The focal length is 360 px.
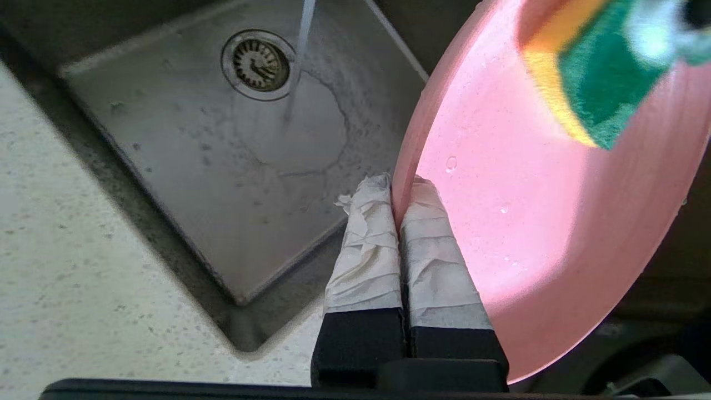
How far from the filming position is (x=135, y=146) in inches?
18.60

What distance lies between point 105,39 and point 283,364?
47.8 cm

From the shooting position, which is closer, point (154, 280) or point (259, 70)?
point (154, 280)

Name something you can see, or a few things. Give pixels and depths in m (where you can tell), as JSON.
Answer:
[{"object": "drain", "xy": [259, 63], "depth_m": 0.567}, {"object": "sponge", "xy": [594, 84]}, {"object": "plate", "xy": [527, 221], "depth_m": 0.200}]

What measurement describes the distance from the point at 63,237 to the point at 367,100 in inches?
19.13

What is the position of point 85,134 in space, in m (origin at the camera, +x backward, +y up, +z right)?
(-0.444, 0.088, -0.338)

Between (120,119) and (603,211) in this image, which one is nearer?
(603,211)

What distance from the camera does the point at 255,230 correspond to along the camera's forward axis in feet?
1.649

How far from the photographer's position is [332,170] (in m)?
0.569

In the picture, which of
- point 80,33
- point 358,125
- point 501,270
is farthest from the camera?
point 358,125

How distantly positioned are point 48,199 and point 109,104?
0.280 meters

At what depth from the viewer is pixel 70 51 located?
0.449 metres

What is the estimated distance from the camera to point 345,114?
60.6 centimetres

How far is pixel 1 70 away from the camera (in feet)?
0.841

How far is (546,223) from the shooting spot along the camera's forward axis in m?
0.208

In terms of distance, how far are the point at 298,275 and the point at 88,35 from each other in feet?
1.327

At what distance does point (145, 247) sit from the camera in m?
0.267

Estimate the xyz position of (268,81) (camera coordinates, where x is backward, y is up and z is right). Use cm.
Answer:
(-56.8, 19.5, -14.0)
